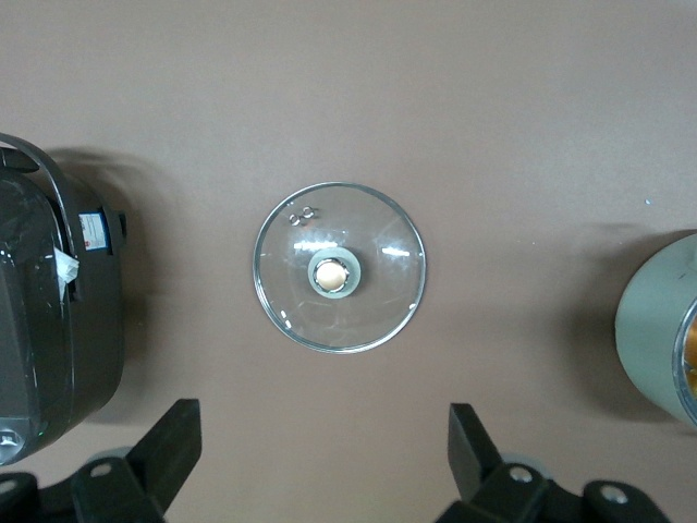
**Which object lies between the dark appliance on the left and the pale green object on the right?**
A round glass lid

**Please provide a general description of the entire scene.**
A plain beige surface is viewed from above, with a round transparent lid with a central knob near the middle. A dark, glossy appliance with a handle is partly visible at the left edge, and a pale green rounded object is partly visible at the right edge. Two black gripper fingers extend into view from the bottom.

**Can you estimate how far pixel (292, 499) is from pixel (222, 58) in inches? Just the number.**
25.7

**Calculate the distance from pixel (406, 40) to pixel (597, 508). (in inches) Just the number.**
22.4

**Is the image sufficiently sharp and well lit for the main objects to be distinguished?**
Yes, the image is reasonably sharp and evenly lit, with soft shadows and some bright reflections.

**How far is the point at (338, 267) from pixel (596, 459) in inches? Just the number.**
18.1

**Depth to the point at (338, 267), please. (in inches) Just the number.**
21.1

